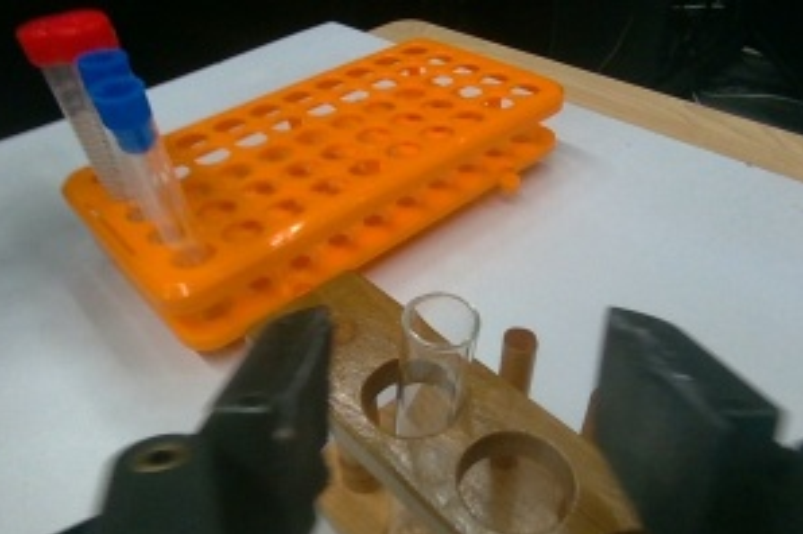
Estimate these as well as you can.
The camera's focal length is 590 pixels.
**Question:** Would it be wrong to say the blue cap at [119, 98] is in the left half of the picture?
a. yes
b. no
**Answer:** b

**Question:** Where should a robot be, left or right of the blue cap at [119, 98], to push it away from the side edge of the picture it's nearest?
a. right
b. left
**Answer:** b

